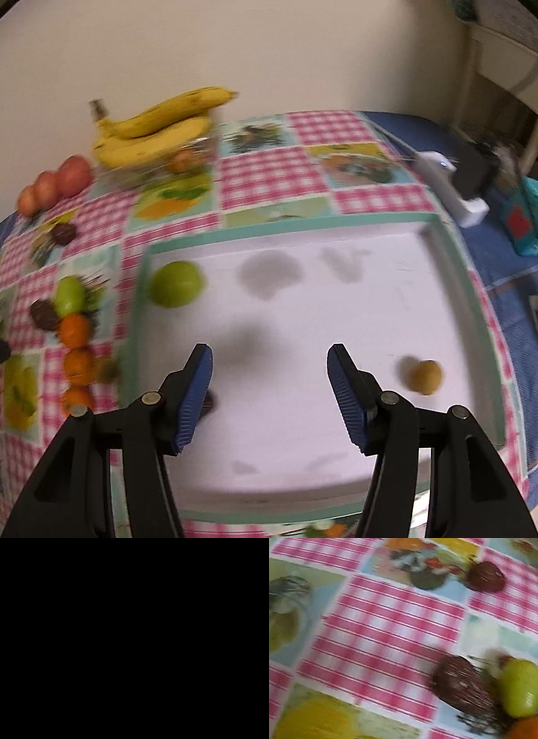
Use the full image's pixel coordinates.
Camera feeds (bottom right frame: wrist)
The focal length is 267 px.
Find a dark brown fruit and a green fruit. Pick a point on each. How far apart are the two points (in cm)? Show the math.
Dark brown fruit: pixel (459, 686), depth ≈ 19.8 cm
Green fruit: pixel (520, 686), depth ≈ 20.0 cm
Offset in the image plane ≈ 4.8 cm
Depth offset = 20.0 - 19.8 = 0.2 cm
Total distance = √(offset in the image plane² + depth offset²) = √(4.8² + 0.2²) = 4.8 cm
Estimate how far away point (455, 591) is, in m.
0.27
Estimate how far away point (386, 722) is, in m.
0.20
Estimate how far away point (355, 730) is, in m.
0.19
